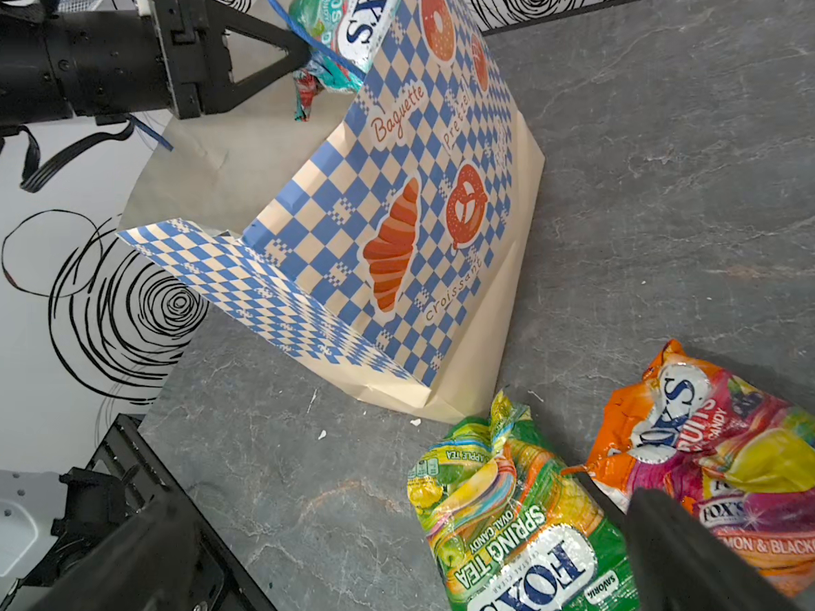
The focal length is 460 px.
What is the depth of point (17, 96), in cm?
25.7
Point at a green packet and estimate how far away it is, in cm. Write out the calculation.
Location: (526, 546)
Endpoints: (447, 592), (584, 490)
Apparent size = sqrt((584 - 447)^2 + (592 - 490)^2) = 171 px
Real size ≈ 11.2 cm
Depth = focal length * real size / apparent size = 460 * 11.2 / 171 = 30.1 cm
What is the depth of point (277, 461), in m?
0.501
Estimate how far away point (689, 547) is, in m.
0.074
